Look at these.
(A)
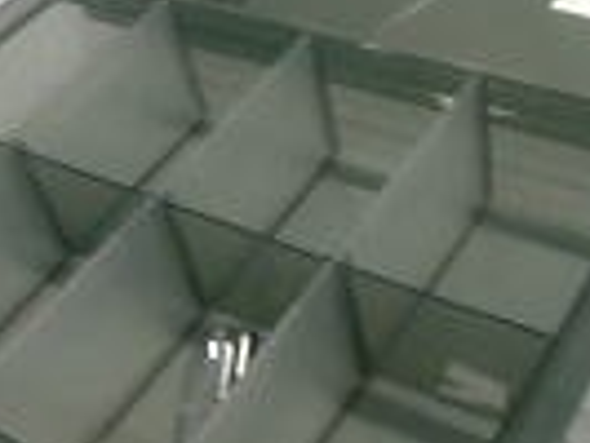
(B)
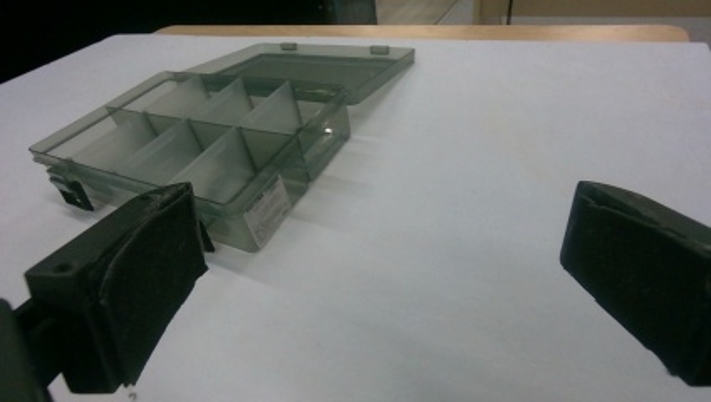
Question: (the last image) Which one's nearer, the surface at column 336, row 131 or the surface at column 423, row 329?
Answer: The surface at column 423, row 329

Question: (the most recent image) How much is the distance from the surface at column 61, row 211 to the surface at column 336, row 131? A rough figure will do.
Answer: 21 cm

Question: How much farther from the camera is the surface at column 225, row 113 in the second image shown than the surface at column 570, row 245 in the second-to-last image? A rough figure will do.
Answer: 5 cm

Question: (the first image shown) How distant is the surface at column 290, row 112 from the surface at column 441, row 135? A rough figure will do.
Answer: 5 cm

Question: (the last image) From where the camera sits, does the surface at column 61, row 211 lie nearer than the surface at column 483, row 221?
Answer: No

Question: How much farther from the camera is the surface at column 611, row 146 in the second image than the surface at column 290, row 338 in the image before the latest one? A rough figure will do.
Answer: 4 cm

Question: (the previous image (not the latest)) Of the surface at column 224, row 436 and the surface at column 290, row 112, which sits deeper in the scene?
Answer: The surface at column 290, row 112

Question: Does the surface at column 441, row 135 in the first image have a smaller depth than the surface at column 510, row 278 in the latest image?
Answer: No

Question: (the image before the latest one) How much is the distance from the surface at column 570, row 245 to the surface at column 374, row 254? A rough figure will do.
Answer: 6 cm

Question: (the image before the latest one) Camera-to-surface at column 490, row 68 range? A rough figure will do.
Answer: 30 cm

